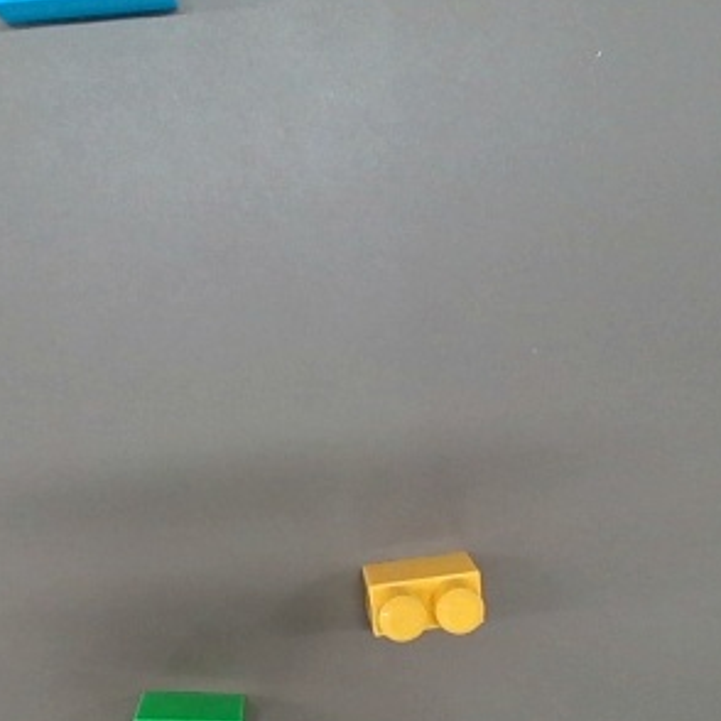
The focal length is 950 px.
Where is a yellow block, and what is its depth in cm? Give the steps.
Position in the image: (418, 597)
Opposite edges: (369, 605), (481, 590)
Size in the image = sqrt((481 - 369)**2 + (605 - 590)**2) = 113 px
Physical size ~ 6.1 cm
Distance from the camera = focal length * physical size / size in the image = 950 * 6.1 / 113 = 51.3 cm
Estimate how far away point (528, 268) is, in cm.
52.5
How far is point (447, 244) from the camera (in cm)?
52.3
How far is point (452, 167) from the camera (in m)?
0.52
